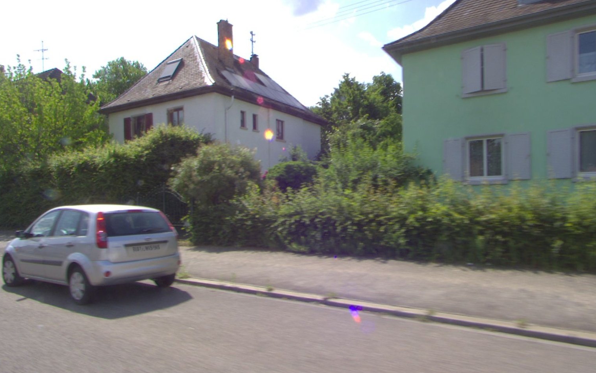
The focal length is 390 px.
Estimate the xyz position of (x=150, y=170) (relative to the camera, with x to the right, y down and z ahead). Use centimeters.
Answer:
(-629, -64, 1672)

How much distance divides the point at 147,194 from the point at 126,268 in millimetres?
11281

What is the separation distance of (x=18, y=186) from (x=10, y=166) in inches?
53.6

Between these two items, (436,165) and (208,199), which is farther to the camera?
(436,165)

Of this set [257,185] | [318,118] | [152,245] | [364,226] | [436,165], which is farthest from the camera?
[318,118]

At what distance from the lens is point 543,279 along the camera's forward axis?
6722mm

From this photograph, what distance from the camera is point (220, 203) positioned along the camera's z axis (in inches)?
547

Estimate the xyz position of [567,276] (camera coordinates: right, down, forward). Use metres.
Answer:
(4.84, 1.56, 6.81)

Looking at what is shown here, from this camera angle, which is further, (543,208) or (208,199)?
(208,199)

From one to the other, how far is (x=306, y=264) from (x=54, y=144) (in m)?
19.0

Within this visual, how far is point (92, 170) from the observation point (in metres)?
16.3

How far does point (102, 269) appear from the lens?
567 cm

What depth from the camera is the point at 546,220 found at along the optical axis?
25.0ft

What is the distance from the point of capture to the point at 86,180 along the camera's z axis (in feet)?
52.9

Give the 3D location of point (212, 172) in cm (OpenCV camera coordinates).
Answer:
(-275, -44, 1264)

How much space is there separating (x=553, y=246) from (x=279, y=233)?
650 centimetres

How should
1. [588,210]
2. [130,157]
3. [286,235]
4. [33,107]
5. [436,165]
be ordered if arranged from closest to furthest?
[588,210] → [286,235] → [436,165] → [130,157] → [33,107]

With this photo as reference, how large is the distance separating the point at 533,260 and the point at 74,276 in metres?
8.38

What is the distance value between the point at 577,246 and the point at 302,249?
5921mm

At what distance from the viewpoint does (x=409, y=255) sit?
887cm

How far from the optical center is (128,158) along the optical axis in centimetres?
1576

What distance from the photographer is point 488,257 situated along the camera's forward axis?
26.7 feet

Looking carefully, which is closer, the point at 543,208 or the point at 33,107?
the point at 543,208
